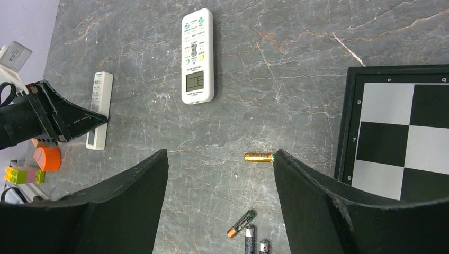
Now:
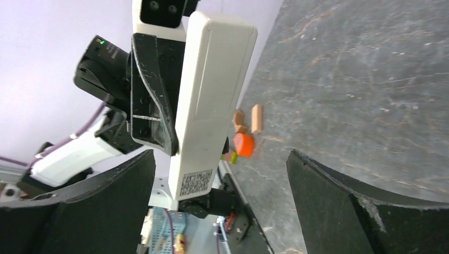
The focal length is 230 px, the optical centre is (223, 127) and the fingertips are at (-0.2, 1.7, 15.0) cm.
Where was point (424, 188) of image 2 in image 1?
[181, 151]
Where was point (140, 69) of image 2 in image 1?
out of view
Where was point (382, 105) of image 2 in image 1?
[152, 98]
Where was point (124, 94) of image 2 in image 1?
out of view
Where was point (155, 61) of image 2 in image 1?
out of view
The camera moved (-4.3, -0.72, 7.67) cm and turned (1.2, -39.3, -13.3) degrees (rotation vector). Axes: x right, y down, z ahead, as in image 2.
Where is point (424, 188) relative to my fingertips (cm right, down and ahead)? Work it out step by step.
Match in image 1: (181, 151)
Lens distortion: small
With the camera's turn undone = (181, 151) rotated by (-1.2, 39.3, 13.3) degrees = (343, 168)
Disparity in x = 343 − 424 = -81 px
Pixels from centre = 343 − 223 = 120 px
Depth = (focal length × move right − pixels from centre × move ahead) ÷ disparity = (230 × (-4.3) − 120 × 7.67) ÷ (-81) = (-989 − 920.4) ÷ (-81) = -1909.4 ÷ (-81) = 23.6 cm
Right of the camera ≈ 21.0 cm
Down from the camera ≈ 6.3 cm
From the fingertips = (right, down, depth) − fingertips = (21.0, 6.3, 23.6) − (-0.2, 1.7, 15.0) = (21.2, 4.6, 8.6) cm
Between the fingers? no
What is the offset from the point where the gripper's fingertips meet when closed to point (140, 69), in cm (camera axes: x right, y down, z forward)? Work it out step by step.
Match in image 1: out of view, so can't triangulate
Estimated depth ≈ 19.4 cm
Right of the camera = (x − centre x) × depth ÷ focal length = (140 − 223) × 19.4 ÷ 230 = -7.0 cm
Down from the camera = (y − centre y) × depth ÷ focal length = (69 − 127) × 19.4 ÷ 230 = -4.9 cm
From the fingertips = (right, down, depth) − fingertips = (-7.0, -4.9, 19.4) − (-0.2, 1.7, 15.0) = (-6.8, -6.6, 4.4) cm
Between the fingers? no
